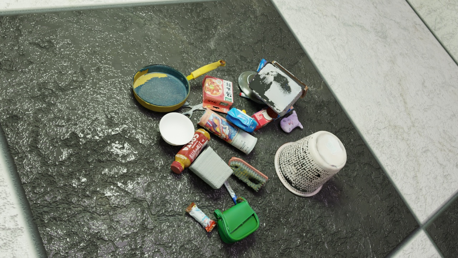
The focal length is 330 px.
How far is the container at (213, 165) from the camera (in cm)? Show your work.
Edge pixels: (198, 156), (226, 180)
Real span: about 12.1 cm
Span in pixels = sqrt((226 - 198)^2 + (180 - 156)^2) = 37 px
Distance = focal length * real span / span in pixels = 330 * 12.1 / 37 = 107.9 cm
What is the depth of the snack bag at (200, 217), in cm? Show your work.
Edge pixels: (188, 206), (213, 228)
Real span: about 10.3 cm
Span in pixels = sqrt((213 - 188)^2 + (228 - 206)^2) = 33 px
Distance = focal length * real span / span in pixels = 330 * 10.3 / 33 = 103.0 cm
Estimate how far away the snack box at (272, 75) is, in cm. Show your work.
Edge pixels: (252, 78), (292, 78)
Real span: about 17.4 cm
Span in pixels = 292 - 252 = 40 px
Distance = focal length * real span / span in pixels = 330 * 17.4 / 40 = 143.5 cm
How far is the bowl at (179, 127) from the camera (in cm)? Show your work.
Edge pixels: (159, 129), (194, 129)
Real span: about 11.9 cm
Span in pixels = 194 - 159 = 35 px
Distance = focal length * real span / span in pixels = 330 * 11.9 / 35 = 112.2 cm
